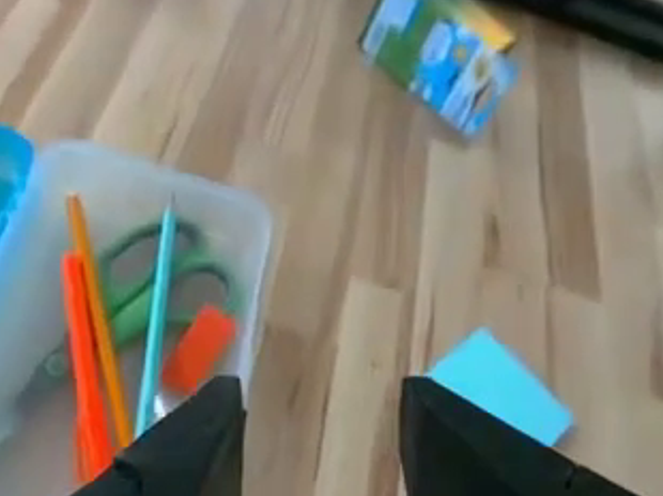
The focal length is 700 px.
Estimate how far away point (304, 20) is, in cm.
54.0
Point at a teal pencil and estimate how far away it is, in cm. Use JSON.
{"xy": [152, 328], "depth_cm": 35.0}
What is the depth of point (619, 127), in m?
0.569
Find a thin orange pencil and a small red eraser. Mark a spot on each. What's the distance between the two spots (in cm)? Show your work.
Thin orange pencil: pixel (82, 249), depth: about 35.4 cm
Small red eraser: pixel (202, 351), depth: about 35.6 cm
Difference in the image plane: about 8.1 cm
Depth difference = 35.6 - 35.4 = 0.2 cm
Distance = sqrt(difference in the image plane^2 + depth difference^2) = sqrt(8.1^2 + 0.2^2) = 8.1 cm
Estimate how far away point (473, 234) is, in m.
0.467
